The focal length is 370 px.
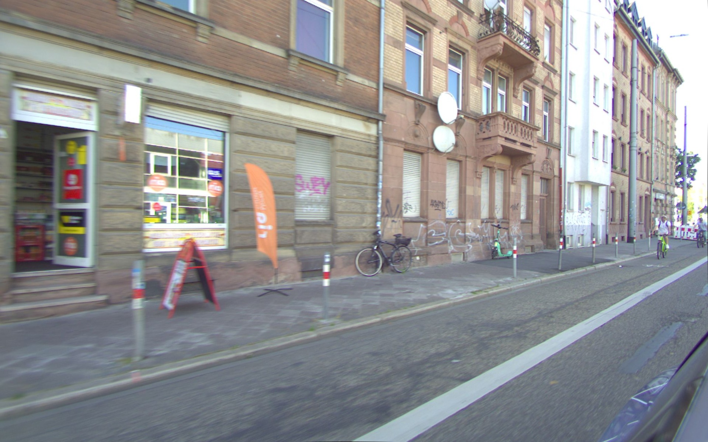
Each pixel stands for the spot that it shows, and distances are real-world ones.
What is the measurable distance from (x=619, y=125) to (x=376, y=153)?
22.6 m

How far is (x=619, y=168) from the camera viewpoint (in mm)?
23757

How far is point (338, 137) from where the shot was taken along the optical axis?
28.8 feet

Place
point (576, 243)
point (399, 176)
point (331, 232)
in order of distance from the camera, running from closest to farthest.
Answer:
point (331, 232) < point (399, 176) < point (576, 243)

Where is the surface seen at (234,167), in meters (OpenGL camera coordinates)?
(-2.24, 0.92, -7.13)

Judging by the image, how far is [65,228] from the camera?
625 centimetres

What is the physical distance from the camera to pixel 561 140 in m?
17.8

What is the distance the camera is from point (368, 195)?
30.9 ft

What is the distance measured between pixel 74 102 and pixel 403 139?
7.40 metres

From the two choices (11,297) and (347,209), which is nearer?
(11,297)

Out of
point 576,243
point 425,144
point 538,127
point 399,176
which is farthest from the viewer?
point 576,243

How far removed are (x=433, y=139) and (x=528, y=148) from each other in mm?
4821

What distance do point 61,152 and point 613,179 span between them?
25.0m

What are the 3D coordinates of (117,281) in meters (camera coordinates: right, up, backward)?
(-3.69, -1.00, -5.83)

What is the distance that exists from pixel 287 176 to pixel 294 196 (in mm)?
438

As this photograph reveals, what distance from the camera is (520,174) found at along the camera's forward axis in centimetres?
1539

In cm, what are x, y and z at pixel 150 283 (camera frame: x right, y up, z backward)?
(-331, -106, -609)

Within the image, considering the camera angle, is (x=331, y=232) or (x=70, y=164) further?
(x=331, y=232)

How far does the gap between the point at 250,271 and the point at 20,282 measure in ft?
11.4

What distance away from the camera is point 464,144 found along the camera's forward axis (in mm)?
12447

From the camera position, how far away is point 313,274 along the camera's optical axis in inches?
332

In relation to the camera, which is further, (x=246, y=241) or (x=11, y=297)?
(x=246, y=241)

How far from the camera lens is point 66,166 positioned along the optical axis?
6.24 m
